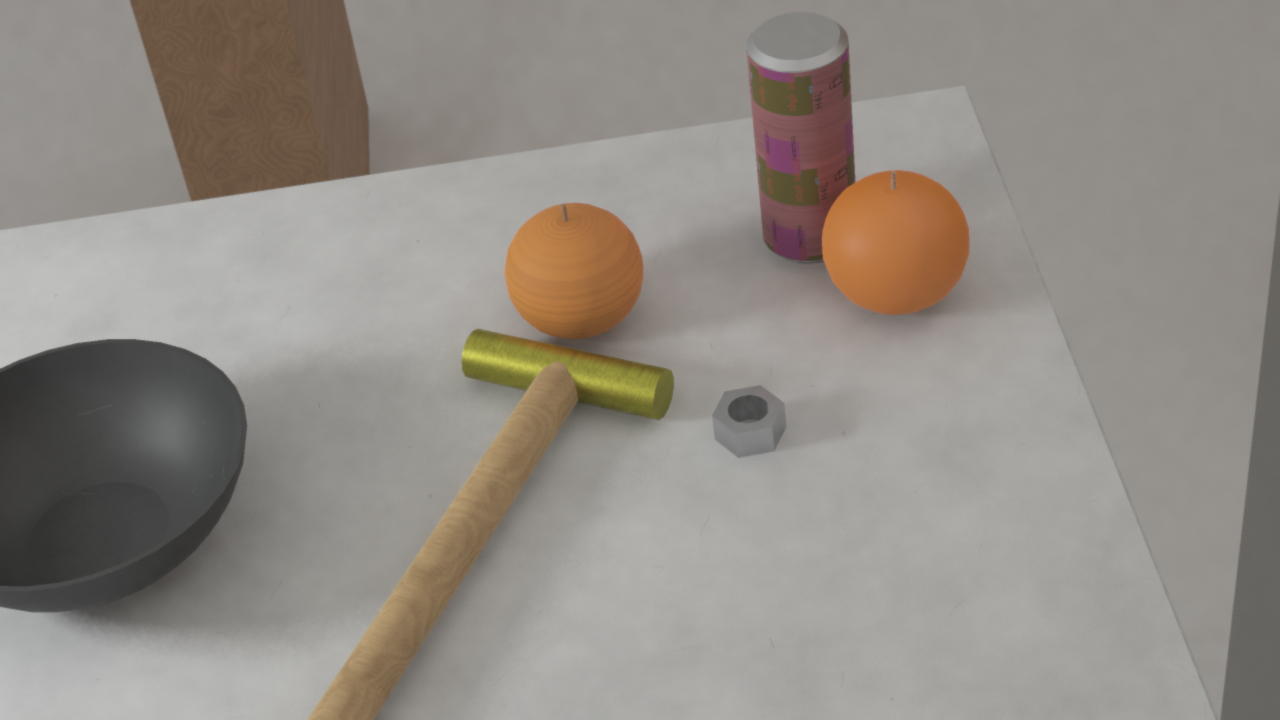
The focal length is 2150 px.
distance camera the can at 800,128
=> Around 44.1 inches
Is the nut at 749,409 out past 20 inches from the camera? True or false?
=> True
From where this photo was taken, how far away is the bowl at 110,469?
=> Around 43.8 inches
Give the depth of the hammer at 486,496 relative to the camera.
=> Around 41.0 inches
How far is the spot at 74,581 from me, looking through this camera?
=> Around 38.6 inches
